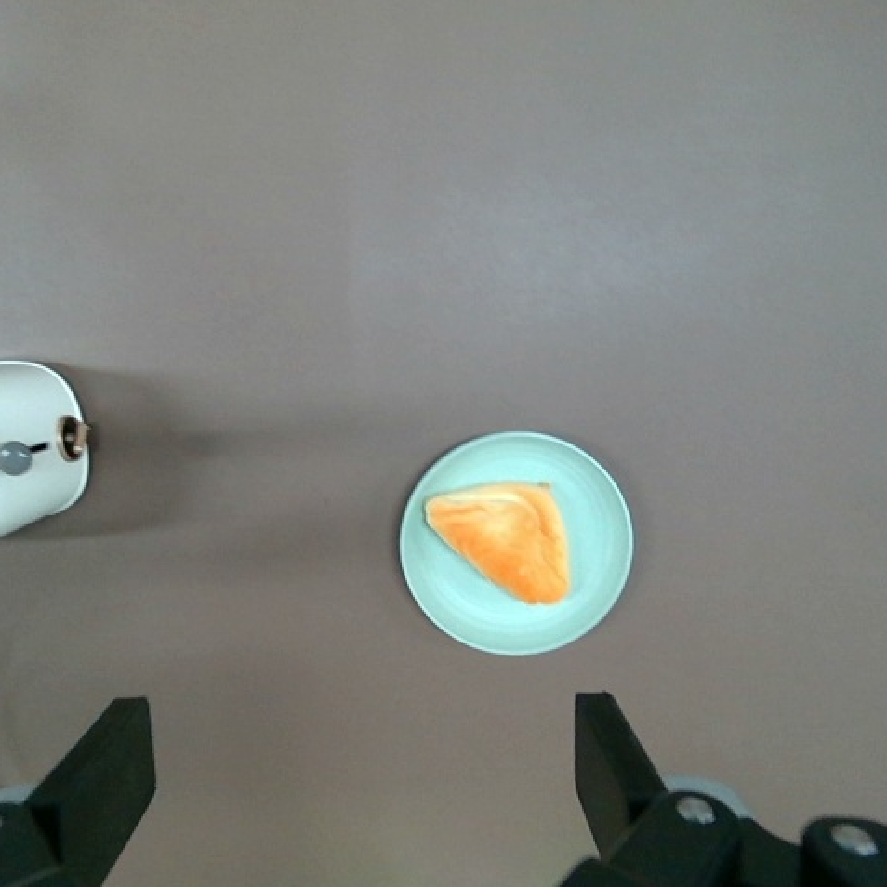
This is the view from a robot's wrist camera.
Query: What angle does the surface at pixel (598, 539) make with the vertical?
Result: 85°
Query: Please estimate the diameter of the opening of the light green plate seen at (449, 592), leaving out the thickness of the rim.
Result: 18.6 centimetres
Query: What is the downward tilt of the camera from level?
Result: 80°
